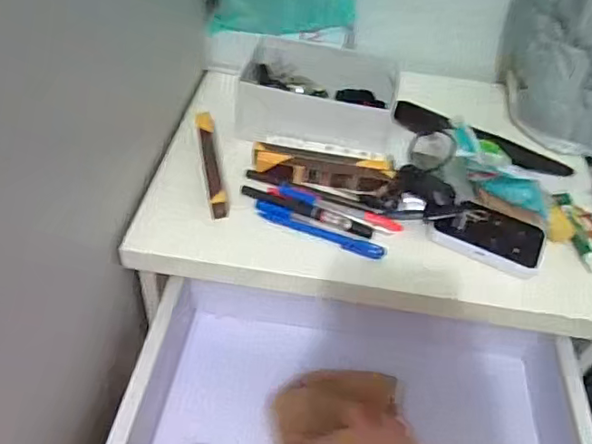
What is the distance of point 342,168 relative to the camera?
56.3 centimetres

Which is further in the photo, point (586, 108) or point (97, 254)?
point (586, 108)

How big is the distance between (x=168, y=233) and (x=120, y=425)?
172 millimetres

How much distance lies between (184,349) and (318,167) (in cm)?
24.8

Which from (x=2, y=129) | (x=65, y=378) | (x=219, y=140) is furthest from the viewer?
(x=219, y=140)

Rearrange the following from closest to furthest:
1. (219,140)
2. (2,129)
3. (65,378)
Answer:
1. (2,129)
2. (65,378)
3. (219,140)

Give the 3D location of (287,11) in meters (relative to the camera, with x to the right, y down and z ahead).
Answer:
(-0.010, -0.256, 0.658)

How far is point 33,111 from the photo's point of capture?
463mm

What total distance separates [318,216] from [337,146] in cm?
10.1

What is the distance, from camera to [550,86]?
25.26 inches

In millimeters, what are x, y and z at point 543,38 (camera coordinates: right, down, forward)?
(290, -215, 635)

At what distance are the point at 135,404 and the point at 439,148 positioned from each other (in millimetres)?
393

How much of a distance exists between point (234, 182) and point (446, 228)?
21.4 centimetres

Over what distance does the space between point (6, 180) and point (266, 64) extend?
32.8 cm

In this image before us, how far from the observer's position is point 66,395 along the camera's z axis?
1.588 ft

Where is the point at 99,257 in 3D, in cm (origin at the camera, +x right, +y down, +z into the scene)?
(-18.5, 3.4, 51.1)

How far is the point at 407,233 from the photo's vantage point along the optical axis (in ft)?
1.697

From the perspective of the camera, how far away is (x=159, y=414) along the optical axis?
553 millimetres

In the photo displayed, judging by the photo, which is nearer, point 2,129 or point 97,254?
point 2,129

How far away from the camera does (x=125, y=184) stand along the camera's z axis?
534 millimetres

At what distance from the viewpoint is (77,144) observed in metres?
0.496

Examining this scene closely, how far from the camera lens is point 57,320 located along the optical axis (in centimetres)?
47.9

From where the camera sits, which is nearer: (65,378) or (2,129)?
(2,129)
